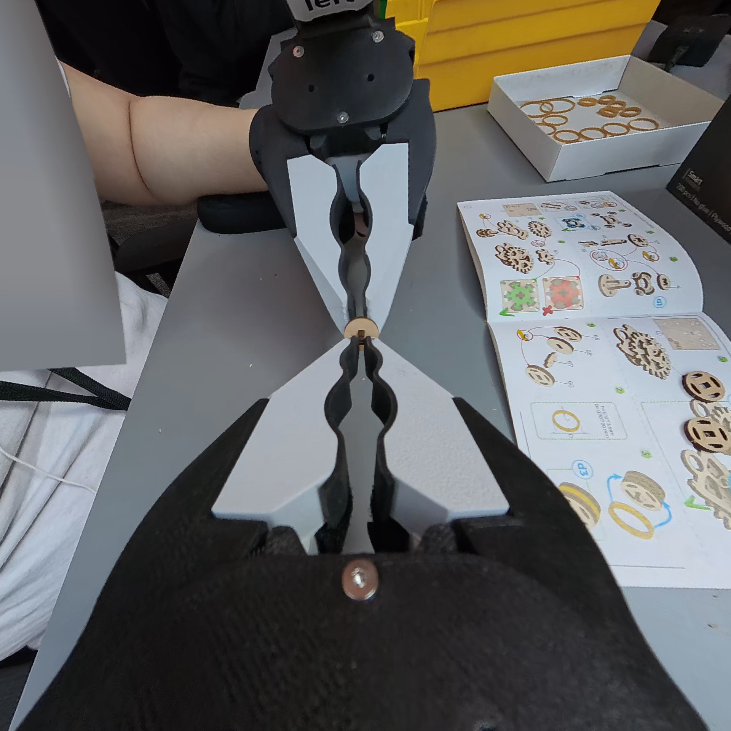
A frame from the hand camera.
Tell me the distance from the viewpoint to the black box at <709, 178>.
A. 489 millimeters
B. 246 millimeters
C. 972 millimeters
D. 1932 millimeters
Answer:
B
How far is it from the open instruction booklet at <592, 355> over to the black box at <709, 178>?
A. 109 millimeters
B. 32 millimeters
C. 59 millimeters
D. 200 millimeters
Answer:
D
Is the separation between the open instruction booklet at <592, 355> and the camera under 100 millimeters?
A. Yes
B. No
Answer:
B
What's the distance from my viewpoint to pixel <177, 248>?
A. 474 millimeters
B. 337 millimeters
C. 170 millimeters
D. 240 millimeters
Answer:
A
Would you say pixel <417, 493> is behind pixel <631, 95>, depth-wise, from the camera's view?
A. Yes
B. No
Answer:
B
